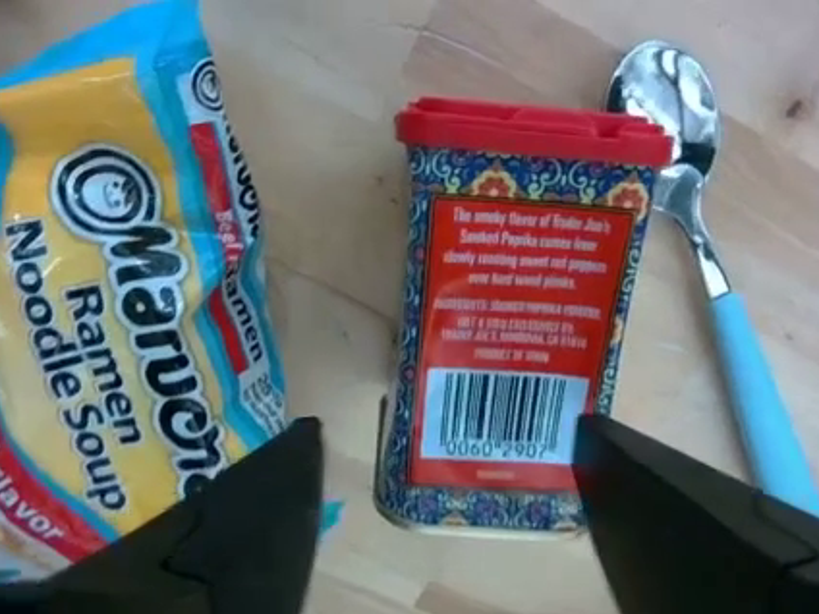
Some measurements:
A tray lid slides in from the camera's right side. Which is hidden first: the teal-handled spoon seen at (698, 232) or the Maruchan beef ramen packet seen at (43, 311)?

the teal-handled spoon

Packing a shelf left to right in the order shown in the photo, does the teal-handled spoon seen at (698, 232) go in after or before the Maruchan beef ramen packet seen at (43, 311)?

after

